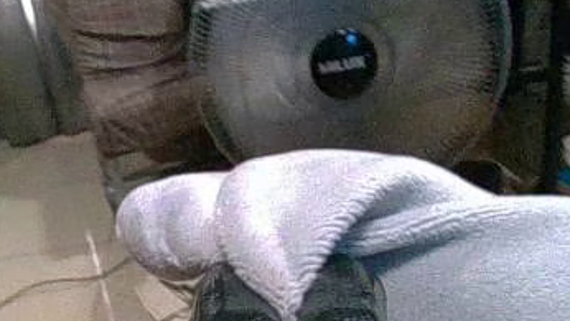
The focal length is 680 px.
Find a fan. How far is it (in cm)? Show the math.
Pixel: (350, 28)
Edge pixels: (193, 21), (510, 26)
Size in the image = sqrt((510 - 193)^2 + (26 - 21)^2) = 317 px
Real size: about 43.4 cm
Distance from the camera = focal length * real size / size in the image = 680 * 43.4 / 317 = 93.1 cm
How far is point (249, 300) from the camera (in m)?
0.079
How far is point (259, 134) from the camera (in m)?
0.999
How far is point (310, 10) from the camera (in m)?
0.933
